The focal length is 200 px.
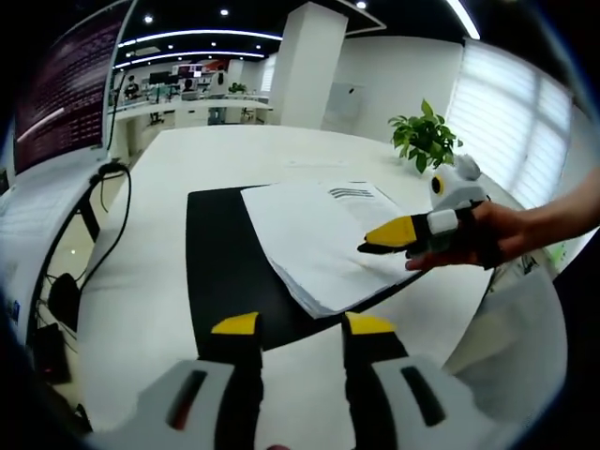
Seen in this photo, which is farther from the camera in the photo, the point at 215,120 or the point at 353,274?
the point at 215,120

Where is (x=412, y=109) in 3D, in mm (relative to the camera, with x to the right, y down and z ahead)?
(1504, -1592, 2060)

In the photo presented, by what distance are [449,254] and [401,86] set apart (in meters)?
3.03

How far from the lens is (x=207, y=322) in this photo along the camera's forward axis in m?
0.18

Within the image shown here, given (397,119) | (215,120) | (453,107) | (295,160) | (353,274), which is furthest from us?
(215,120)

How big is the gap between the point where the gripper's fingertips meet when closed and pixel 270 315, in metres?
0.10

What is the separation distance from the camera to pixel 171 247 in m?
0.24

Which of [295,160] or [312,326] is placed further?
[295,160]

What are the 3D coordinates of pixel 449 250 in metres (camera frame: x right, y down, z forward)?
(0.176, 0.030, 0.188)

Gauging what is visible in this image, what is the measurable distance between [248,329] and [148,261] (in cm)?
22.0

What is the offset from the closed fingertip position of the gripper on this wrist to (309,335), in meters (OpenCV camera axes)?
(0.005, 0.061, 0.076)

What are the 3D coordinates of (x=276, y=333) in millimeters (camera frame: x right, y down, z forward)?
(-28, 115, 187)

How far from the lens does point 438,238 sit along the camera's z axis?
0.573 feet

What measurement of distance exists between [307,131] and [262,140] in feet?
1.31

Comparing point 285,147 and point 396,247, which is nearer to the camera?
point 396,247

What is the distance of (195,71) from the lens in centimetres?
308.1

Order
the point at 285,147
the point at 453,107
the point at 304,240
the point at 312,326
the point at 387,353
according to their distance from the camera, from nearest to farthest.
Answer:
the point at 387,353 → the point at 312,326 → the point at 304,240 → the point at 285,147 → the point at 453,107

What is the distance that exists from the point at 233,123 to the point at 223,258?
5.04 meters

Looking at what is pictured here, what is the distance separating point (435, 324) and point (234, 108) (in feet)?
17.05

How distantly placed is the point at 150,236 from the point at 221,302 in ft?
0.55

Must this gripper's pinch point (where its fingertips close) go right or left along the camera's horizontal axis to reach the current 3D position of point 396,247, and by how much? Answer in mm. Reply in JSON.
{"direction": "right", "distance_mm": 97}

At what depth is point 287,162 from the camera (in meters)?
0.57

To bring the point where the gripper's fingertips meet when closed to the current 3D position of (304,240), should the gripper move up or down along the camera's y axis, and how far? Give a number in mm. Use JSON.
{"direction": "up", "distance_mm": 35}

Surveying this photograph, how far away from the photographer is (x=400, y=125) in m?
0.84

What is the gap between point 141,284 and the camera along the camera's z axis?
181 mm

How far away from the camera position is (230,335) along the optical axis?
0.279 feet

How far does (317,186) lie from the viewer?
18.03 inches
